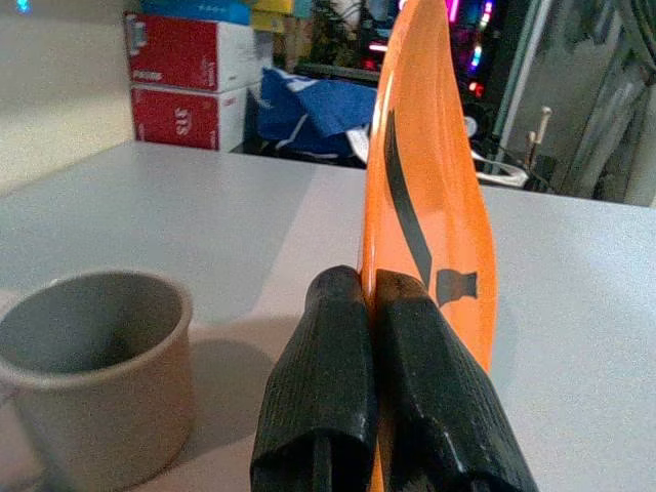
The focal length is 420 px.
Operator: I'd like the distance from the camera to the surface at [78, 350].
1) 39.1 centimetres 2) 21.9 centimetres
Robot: 2) 21.9 centimetres
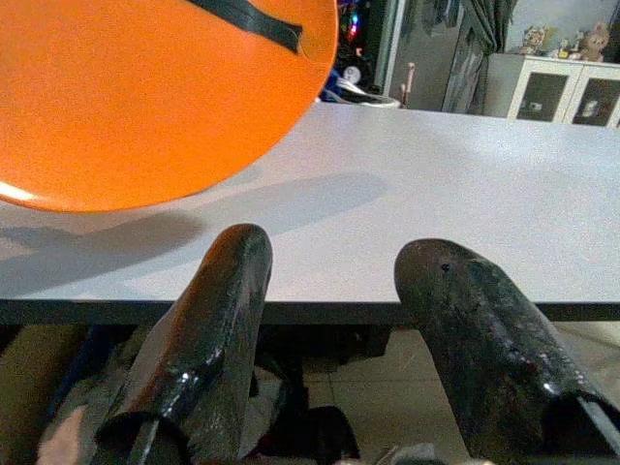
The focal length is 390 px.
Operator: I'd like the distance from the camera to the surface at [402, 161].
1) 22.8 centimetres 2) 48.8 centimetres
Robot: 2) 48.8 centimetres
